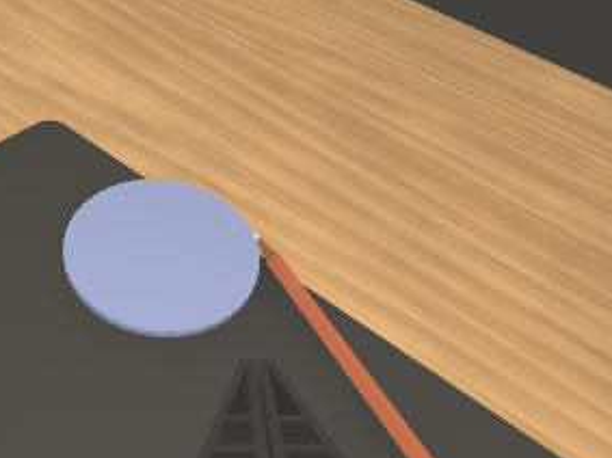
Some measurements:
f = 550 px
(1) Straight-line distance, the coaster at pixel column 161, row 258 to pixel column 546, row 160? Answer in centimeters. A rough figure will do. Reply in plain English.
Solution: Estimated: 29 cm.
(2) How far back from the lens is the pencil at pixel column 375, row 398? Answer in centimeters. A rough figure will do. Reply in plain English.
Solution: About 23 cm.
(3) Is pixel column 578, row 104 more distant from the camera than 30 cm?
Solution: Yes.
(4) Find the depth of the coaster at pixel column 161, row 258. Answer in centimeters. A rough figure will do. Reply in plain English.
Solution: 24 cm or so.
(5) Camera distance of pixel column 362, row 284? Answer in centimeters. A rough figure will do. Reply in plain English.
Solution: Around 28 cm.
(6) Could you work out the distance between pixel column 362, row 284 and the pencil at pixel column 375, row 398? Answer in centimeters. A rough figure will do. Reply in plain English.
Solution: That's roughly 6 cm.
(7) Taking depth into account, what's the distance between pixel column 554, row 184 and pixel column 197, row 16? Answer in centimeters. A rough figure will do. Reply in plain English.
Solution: approx 28 cm
